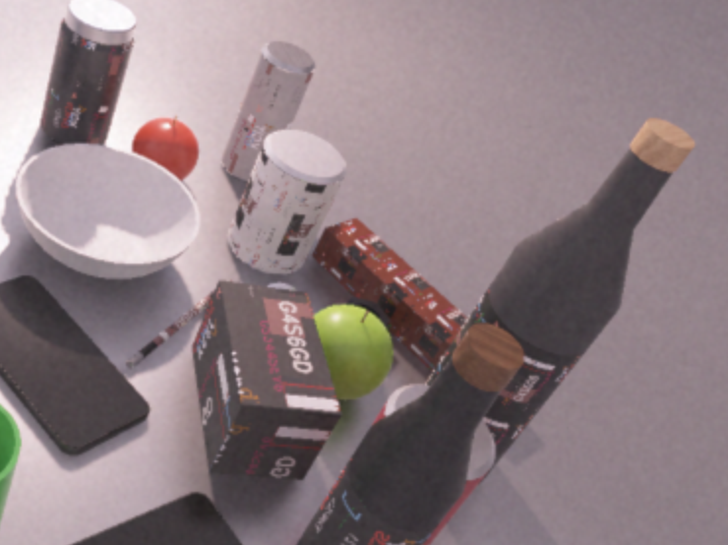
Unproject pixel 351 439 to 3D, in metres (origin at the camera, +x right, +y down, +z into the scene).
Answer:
(-0.010, 0.126, 0.708)

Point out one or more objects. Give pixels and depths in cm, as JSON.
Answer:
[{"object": "box", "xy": [262, 382], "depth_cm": 60.9}, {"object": "jar", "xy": [87, 71], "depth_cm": 78.2}]

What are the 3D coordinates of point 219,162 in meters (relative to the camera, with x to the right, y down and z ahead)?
(-0.144, -0.110, 0.917)

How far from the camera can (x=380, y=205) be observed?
3.196ft

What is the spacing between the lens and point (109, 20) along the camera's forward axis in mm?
777

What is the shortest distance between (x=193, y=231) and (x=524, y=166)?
0.550 m

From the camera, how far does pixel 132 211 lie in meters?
0.788

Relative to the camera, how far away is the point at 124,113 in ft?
3.007

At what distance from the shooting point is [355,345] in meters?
0.693

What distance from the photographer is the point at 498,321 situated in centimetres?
63.5

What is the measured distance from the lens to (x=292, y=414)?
605mm

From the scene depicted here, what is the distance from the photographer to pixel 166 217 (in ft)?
2.564
